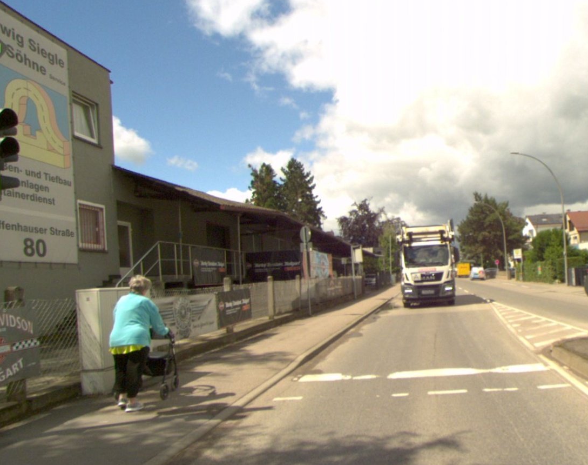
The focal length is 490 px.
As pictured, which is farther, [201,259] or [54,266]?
[201,259]

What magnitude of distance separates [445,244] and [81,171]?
44.6 ft

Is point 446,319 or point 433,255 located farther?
point 433,255

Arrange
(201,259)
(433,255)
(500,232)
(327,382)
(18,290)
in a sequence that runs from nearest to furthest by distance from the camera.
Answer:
(327,382), (18,290), (201,259), (433,255), (500,232)

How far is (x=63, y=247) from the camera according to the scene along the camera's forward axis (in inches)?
604

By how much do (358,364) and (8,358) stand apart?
17.5 feet

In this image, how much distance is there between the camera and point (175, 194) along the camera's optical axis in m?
18.5

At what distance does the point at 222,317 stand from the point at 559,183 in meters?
29.5

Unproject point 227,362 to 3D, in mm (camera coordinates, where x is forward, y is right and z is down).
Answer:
(9865, -1142, 2512)

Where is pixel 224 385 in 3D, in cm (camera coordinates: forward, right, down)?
(785, -96, 236)

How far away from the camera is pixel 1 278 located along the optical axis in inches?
527

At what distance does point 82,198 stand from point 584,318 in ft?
49.9

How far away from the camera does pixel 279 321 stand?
15335 millimetres

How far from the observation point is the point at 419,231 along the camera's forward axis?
74.0ft

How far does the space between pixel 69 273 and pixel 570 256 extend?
3452 centimetres

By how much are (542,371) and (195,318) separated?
6.60 m

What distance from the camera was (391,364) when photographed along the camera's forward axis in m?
8.91

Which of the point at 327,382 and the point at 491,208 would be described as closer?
the point at 327,382

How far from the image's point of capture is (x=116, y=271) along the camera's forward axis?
17.4 m

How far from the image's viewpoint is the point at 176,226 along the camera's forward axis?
21.3m

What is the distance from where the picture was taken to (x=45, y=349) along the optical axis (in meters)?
6.67

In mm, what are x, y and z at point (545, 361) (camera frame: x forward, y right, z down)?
(7504, 4291, 2181)

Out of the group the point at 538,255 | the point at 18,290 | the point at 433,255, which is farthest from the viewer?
the point at 538,255
